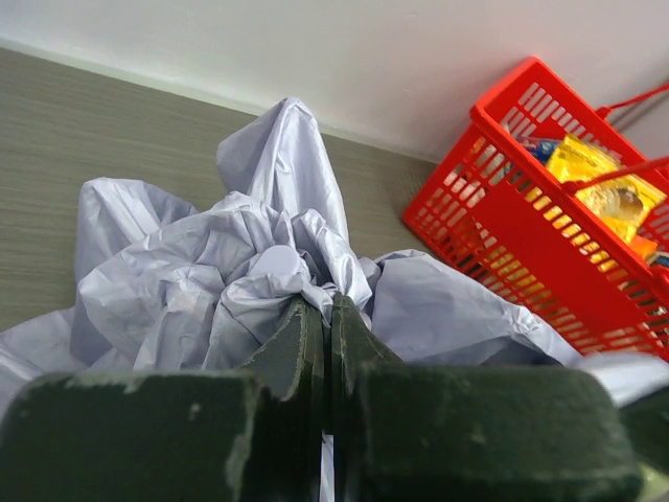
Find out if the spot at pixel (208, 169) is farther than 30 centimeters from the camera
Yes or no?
yes
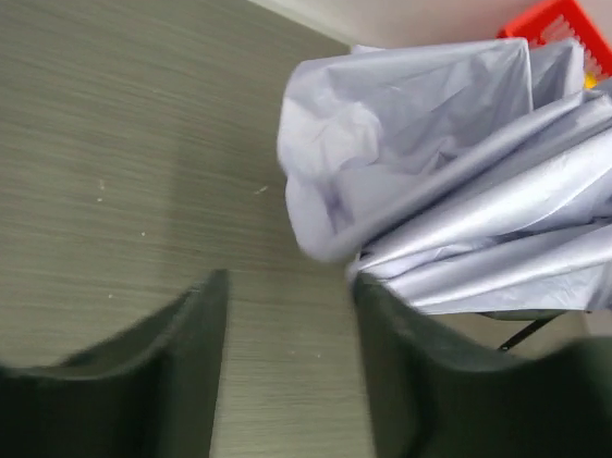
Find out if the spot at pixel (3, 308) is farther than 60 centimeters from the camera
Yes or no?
no
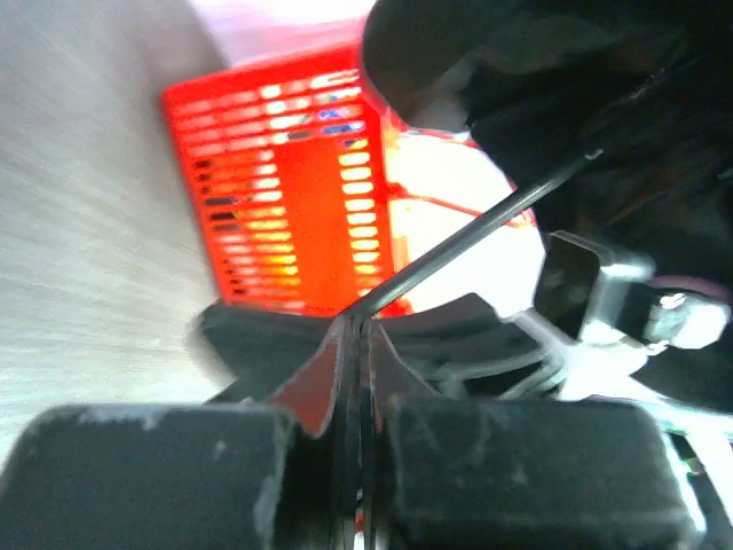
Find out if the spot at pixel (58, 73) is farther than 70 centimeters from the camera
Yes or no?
no
